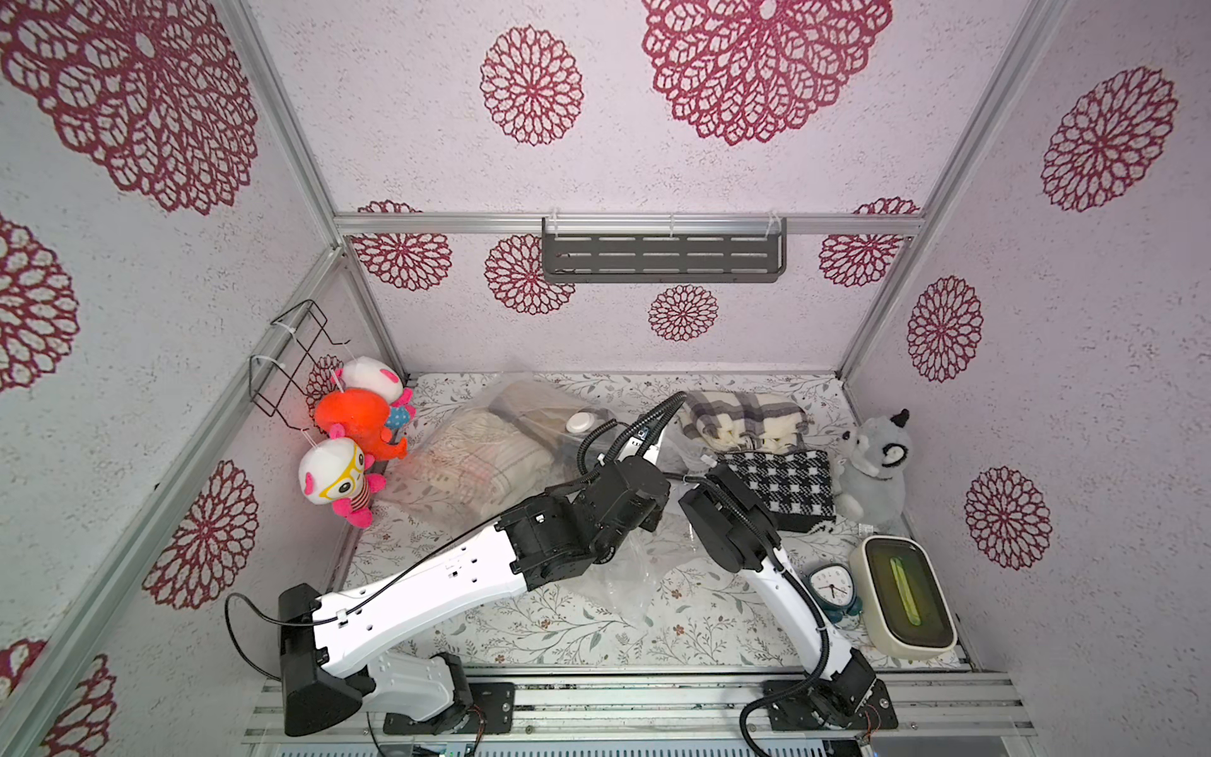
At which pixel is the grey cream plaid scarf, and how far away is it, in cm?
(758, 422), 106.7 cm
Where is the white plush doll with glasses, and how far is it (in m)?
(331, 471), 0.811 m
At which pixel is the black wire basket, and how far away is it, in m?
(295, 346), 0.806 m
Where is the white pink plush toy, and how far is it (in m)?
(362, 373), 0.961 m
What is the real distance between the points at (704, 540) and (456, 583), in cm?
36.6
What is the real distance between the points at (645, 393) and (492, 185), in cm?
58.6
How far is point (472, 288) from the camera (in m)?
1.079
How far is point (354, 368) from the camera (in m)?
0.954
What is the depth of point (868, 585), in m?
0.826
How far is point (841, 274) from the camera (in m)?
1.063
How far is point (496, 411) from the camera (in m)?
1.037
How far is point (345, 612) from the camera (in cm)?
41.1
